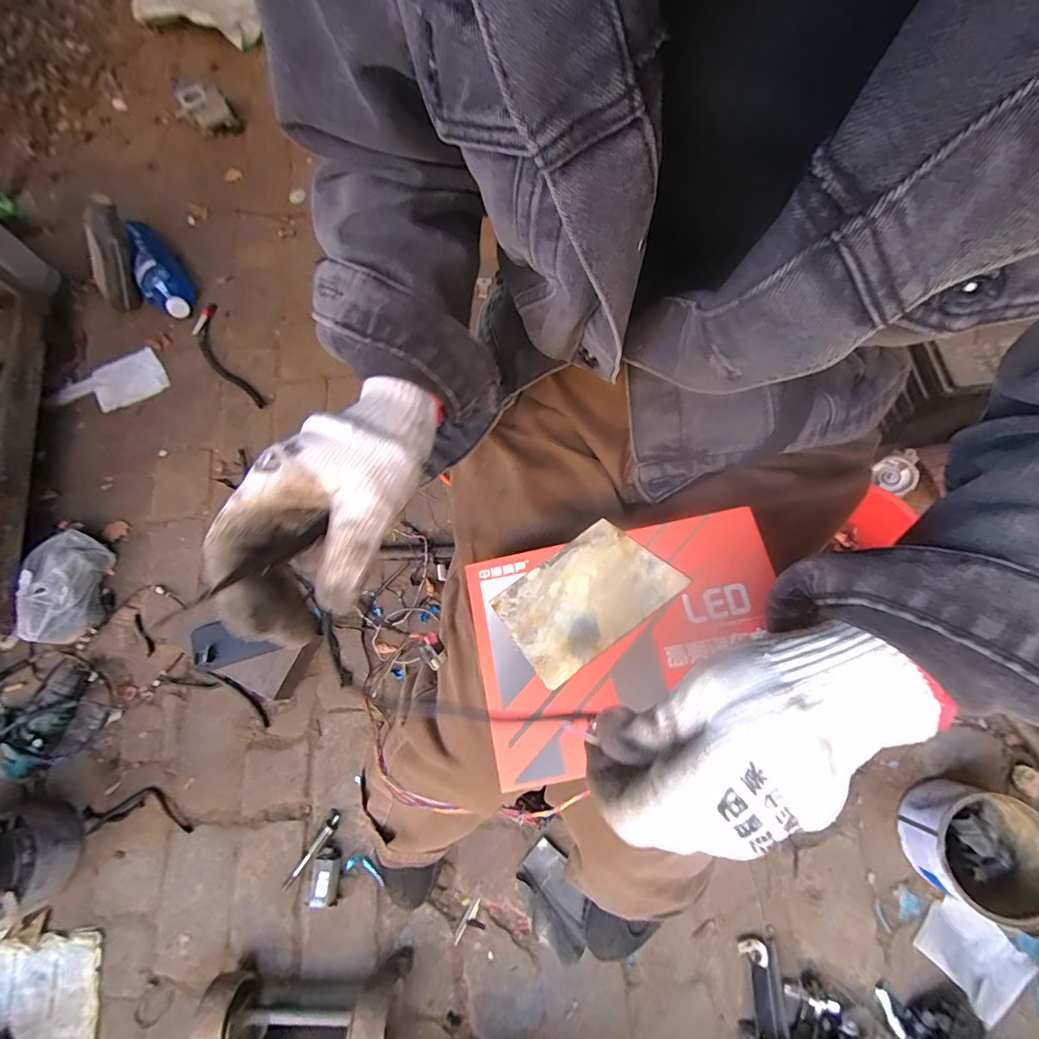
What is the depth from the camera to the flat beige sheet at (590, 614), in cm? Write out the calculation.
Opposite edges: (522, 656), (654, 554)
Actual size across the line of sight: about 11.7 cm
Apparent size = sqrt((654 - 522)^2 + (656 - 554)^2) = 167 px
Focal length: about 480 px
Depth = focal length * actual size / apparent size = 480 * 11.7 / 167 = 33.6 cm
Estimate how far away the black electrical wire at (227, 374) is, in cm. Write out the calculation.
Opposite edges: (205, 306), (261, 409)
Actual size across the line of sight: about 24.6 cm
Apparent size = sqrt((261 - 205)^2 + (409 - 306)^2) = 117 px
Depth = focal length * actual size / apparent size = 480 * 24.6 / 117 = 100.9 cm
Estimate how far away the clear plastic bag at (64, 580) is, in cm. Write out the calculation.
Opposite edges: (64, 529), (64, 646)
Actual size across the line of sight: about 20.4 cm
Apparent size = 646 - 529 = 117 px
Depth = focal length * actual size / apparent size = 480 * 20.4 / 117 = 83.7 cm
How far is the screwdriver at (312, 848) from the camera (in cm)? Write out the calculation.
Opposite edges: (336, 808), (286, 888)
Actual size across the line of sight: about 14.3 cm
Apparent size = sqrt((336 - 286)^2 + (888 - 808)^2) = 94 px
Depth = focal length * actual size / apparent size = 480 * 14.3 / 94 = 73.0 cm
